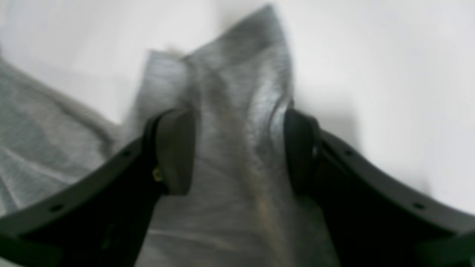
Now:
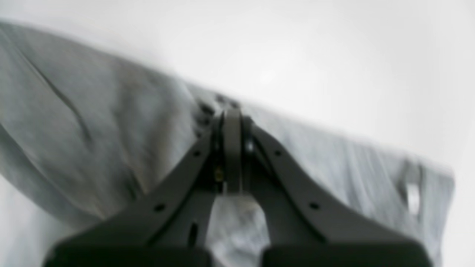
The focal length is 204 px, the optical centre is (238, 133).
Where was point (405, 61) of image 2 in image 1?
out of view
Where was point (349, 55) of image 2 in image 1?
out of view
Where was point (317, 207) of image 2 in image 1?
on the gripper
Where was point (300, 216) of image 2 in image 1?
on the gripper
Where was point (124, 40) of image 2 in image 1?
[112, 102]
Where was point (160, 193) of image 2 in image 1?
on the gripper
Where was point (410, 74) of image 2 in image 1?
out of view
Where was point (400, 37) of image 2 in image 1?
out of view
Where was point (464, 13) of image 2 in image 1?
out of view
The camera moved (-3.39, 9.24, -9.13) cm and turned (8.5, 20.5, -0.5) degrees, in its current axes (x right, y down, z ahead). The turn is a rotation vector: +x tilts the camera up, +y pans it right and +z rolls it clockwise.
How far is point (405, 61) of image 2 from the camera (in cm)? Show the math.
Same point in image 1: out of view, so can't triangulate
Depth by eye ≈ 21.4 cm
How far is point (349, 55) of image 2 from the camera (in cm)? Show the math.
Same point in image 1: out of view, so can't triangulate
Depth by eye ≈ 21.2 cm
